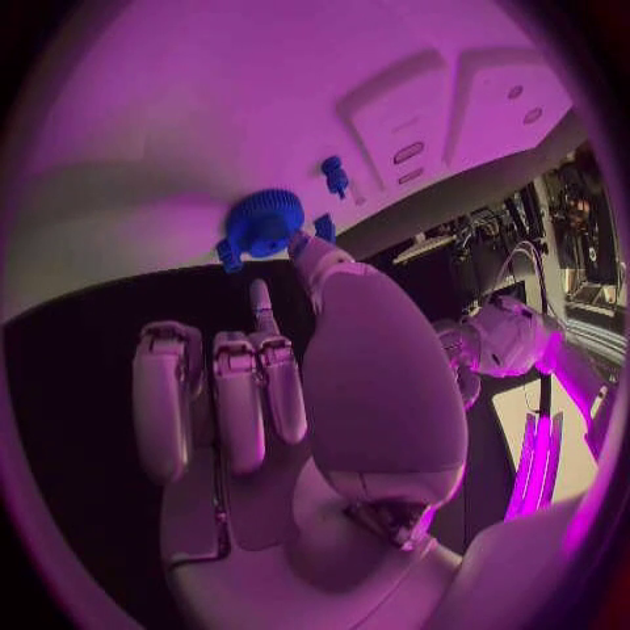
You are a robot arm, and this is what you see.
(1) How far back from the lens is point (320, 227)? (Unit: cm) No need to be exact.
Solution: 17 cm from the camera.
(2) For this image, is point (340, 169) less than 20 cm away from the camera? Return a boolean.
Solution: true
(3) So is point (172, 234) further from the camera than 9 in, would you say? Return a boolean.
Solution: false
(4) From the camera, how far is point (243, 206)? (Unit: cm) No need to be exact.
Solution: Its depth is about 10 cm.
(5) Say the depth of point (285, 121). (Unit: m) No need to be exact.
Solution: That's 0.06 m.
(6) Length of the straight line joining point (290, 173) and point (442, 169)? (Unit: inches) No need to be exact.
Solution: They're about 6 in apart.
